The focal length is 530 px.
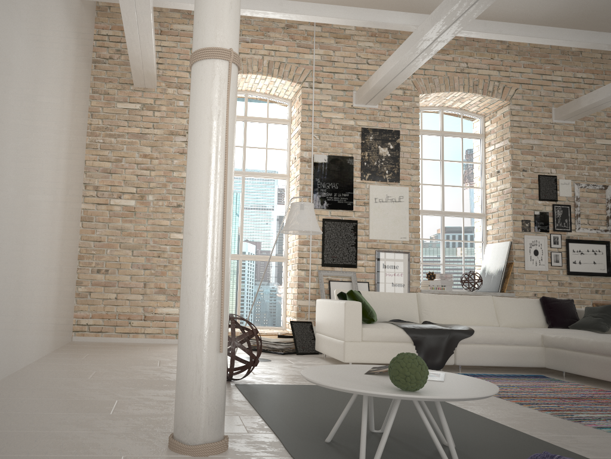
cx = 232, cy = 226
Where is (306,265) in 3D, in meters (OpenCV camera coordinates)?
(1.04, 0.53, 7.42)

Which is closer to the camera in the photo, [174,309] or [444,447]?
[444,447]

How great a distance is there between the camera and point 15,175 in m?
4.13

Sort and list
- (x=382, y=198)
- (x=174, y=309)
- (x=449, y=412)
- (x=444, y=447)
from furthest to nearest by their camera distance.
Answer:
1. (x=382, y=198)
2. (x=174, y=309)
3. (x=449, y=412)
4. (x=444, y=447)

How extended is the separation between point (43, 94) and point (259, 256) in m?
4.18

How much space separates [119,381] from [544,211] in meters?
6.87

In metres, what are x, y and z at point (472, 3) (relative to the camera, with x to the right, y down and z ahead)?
(2.26, -2.10, 5.00)

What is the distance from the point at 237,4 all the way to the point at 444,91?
620 centimetres

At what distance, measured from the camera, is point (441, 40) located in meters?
5.74

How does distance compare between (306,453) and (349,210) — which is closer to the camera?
(306,453)

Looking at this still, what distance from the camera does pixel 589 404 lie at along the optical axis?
3.92 meters

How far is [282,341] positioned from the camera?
252 inches

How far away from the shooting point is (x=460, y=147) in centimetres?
865

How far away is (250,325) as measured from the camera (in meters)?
4.27

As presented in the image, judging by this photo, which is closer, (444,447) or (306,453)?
(306,453)

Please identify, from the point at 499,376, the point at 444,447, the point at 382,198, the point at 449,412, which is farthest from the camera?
the point at 382,198

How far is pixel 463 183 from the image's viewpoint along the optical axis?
338 inches

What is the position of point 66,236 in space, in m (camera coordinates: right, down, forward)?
(-1.94, 0.11, 6.24)

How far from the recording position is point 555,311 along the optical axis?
620 cm

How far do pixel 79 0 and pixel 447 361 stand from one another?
570 cm

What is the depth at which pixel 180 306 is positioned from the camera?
254 cm

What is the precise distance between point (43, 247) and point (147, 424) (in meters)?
2.77

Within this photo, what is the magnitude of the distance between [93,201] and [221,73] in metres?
4.94
